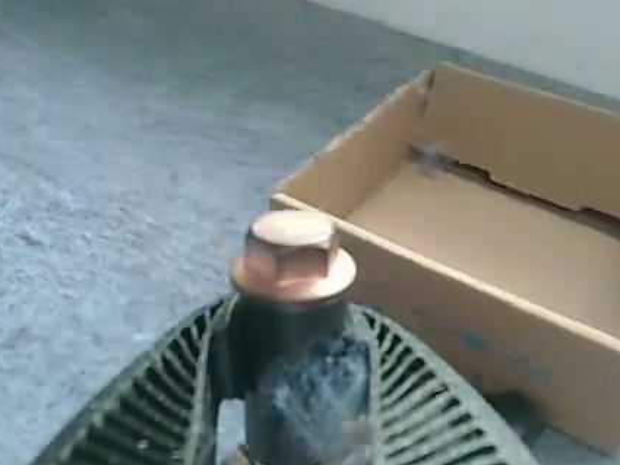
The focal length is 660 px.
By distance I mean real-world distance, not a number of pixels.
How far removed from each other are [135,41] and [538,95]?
0.978 feet

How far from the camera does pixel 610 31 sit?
42.0cm

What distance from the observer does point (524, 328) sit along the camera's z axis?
22.0 cm

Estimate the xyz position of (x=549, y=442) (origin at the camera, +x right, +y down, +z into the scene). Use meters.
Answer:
(0.085, 0.075, 0.239)

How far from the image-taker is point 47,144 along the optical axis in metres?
0.376

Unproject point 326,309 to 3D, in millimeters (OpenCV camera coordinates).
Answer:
(3, 12, 105)

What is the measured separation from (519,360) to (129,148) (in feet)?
0.803

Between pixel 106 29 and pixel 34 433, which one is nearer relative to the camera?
pixel 34 433

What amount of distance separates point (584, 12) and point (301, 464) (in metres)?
0.407

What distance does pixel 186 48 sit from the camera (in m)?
0.476

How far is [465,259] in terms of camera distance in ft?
1.007

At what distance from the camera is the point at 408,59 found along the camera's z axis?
47.3 cm

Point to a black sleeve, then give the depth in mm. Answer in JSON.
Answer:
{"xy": [294, 385], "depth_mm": 107}

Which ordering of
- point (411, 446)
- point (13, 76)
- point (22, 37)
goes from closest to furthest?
point (411, 446) < point (13, 76) < point (22, 37)

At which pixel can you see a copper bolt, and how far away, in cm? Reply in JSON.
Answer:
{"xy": [293, 253], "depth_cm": 10.2}

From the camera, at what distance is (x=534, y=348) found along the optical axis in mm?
223

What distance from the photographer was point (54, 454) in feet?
0.281

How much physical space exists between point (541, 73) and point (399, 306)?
0.949 feet

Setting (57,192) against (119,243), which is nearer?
(119,243)
